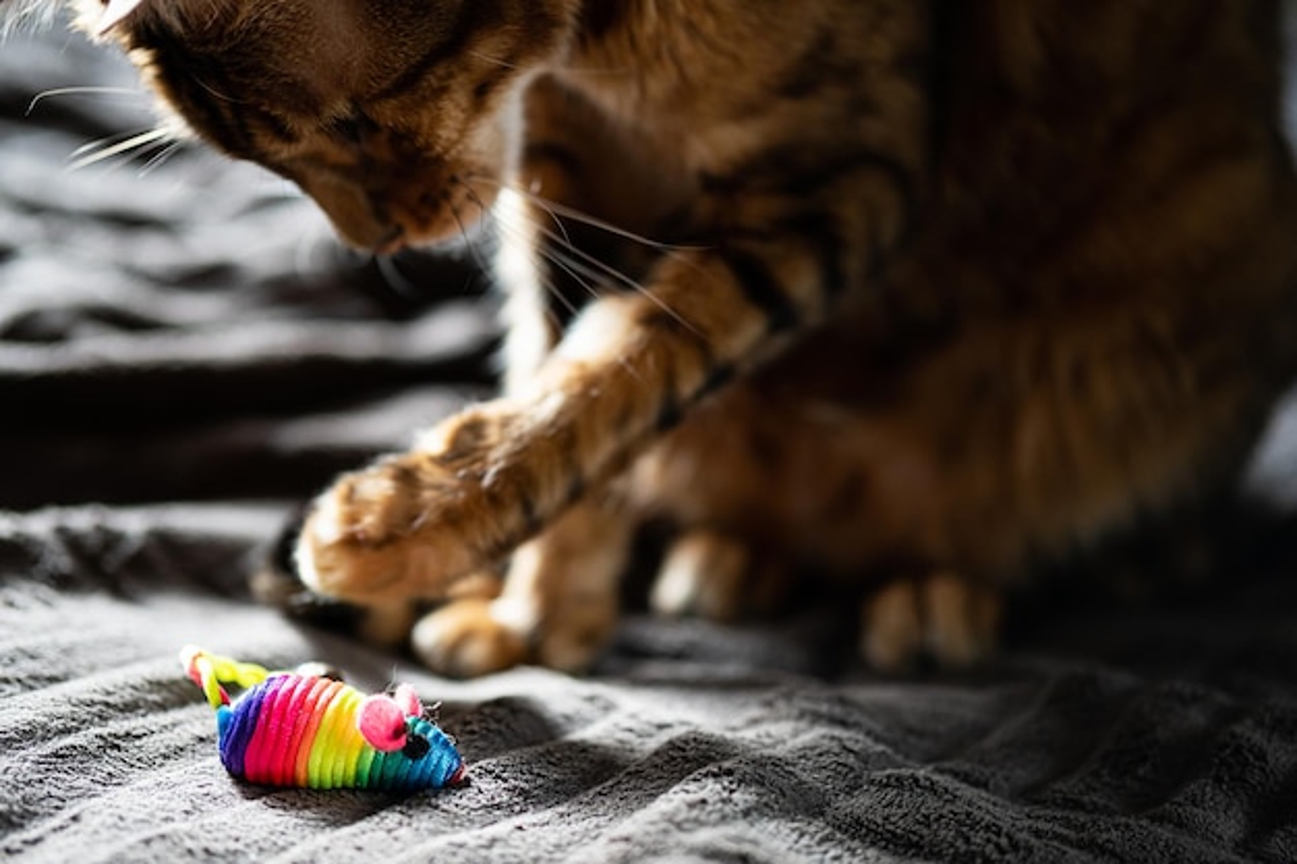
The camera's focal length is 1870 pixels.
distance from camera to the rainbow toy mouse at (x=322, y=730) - 35.1 centimeters
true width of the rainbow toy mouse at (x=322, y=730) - 2.0 centimeters
